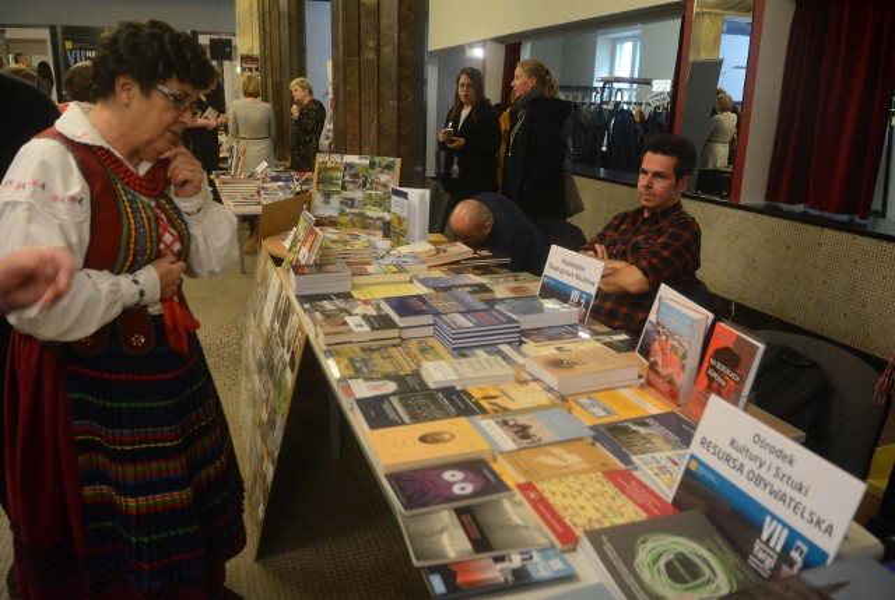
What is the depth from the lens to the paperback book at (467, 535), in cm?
107.2
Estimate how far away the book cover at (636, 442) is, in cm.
139.9
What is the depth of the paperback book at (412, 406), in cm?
148.9
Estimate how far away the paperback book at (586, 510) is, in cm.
116.6
